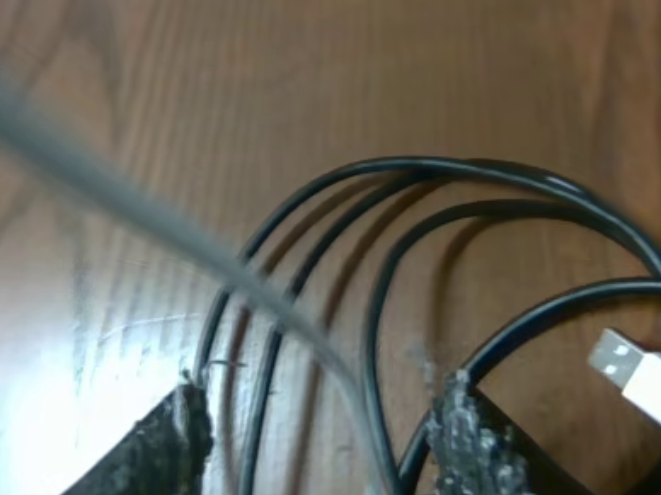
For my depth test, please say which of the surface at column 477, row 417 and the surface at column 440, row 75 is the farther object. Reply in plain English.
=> Between the surface at column 477, row 417 and the surface at column 440, row 75, the more distant from the lens is the surface at column 440, row 75.
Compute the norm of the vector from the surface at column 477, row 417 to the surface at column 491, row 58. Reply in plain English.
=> The segment joining the surface at column 477, row 417 and the surface at column 491, row 58 has a length of 16.1 centimeters.
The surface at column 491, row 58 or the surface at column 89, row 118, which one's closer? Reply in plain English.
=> Weighing the surface at column 89, row 118 against the surface at column 491, row 58 for camera distance, the nearer is the surface at column 491, row 58.
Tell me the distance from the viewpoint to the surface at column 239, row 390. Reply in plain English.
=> Relative to the camera, the surface at column 239, row 390 sits at a depth of 18.6 centimeters.
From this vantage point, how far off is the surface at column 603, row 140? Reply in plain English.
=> The camera sees the surface at column 603, row 140 at a depth of 18.6 centimeters.
